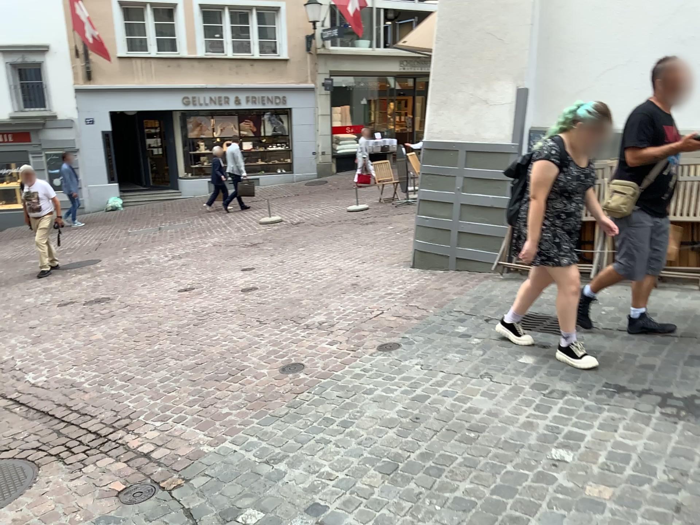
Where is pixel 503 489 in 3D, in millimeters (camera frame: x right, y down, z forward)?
(656, 936, 2404)

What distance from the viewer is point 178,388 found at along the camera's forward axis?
3.94 m

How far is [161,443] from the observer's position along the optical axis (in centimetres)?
319

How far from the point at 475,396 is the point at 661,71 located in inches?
86.8

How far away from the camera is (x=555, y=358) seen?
372 cm

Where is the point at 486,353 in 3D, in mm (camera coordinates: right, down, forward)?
(960, 606, 3922)

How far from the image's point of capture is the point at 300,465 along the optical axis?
2.79 metres

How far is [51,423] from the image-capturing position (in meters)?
3.62

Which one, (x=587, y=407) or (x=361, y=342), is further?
(x=361, y=342)

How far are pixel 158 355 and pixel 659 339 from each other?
3.66m

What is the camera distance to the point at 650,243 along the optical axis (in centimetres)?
354

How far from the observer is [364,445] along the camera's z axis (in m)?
2.89

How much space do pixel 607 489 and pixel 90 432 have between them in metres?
2.78

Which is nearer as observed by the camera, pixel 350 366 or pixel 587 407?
pixel 587 407

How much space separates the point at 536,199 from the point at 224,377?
2.35 metres

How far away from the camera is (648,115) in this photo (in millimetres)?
3334

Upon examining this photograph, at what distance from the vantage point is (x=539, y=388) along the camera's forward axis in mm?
3305

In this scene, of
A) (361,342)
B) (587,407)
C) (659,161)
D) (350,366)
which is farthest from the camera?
(361,342)

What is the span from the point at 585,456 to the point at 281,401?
5.68ft

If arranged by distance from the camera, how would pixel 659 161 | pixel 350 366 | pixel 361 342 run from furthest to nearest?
pixel 361 342
pixel 350 366
pixel 659 161

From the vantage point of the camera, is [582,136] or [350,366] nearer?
[582,136]

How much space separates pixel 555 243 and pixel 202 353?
2761 mm

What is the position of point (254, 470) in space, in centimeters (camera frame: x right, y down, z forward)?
(-43, 100, 280)
